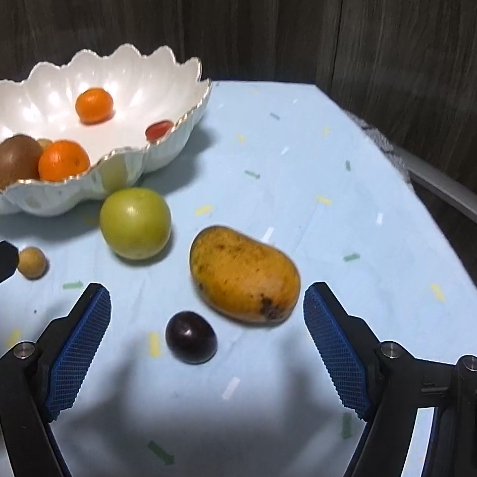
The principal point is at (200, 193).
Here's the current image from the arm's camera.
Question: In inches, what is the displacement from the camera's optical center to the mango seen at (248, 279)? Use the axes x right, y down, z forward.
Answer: (0.8, 1.5, 6.1)

